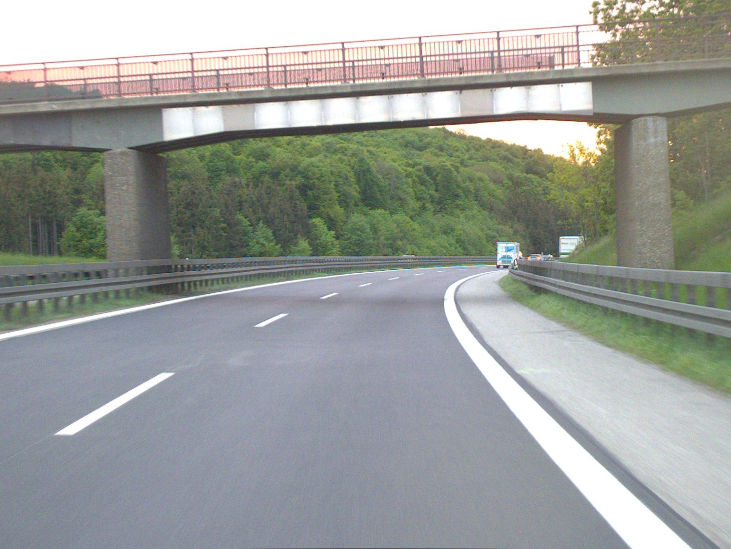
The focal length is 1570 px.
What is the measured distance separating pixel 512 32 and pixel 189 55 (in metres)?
9.52

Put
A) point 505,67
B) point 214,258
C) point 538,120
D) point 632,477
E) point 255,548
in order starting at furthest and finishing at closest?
1. point 214,258
2. point 538,120
3. point 505,67
4. point 632,477
5. point 255,548

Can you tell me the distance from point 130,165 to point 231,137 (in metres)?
4.07

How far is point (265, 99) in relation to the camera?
46.0m

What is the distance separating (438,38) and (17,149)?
1535 cm

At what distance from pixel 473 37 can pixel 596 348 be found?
72.4 feet

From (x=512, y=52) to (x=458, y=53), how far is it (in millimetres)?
1558

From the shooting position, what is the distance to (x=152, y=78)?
46.3 m

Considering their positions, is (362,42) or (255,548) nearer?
(255,548)

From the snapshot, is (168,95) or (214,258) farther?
(214,258)

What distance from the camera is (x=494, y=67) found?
44.8 meters

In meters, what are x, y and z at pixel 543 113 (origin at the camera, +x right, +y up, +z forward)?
(5.11, 4.58, 44.91)

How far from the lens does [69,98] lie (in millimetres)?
46603

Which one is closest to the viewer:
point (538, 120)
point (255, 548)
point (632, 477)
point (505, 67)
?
point (255, 548)

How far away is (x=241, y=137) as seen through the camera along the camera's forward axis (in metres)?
49.7

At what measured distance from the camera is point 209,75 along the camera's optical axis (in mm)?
46013

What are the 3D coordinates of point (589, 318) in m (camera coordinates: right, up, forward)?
(4.47, -0.86, 31.25)

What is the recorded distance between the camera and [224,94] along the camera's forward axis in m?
45.7

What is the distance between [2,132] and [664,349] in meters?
30.0

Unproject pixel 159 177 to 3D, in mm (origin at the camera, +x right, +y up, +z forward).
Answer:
(-6312, 2953, 47866)

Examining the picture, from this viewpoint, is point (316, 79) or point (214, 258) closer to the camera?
point (316, 79)

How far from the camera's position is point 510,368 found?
20.3 m

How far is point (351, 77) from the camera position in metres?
45.5
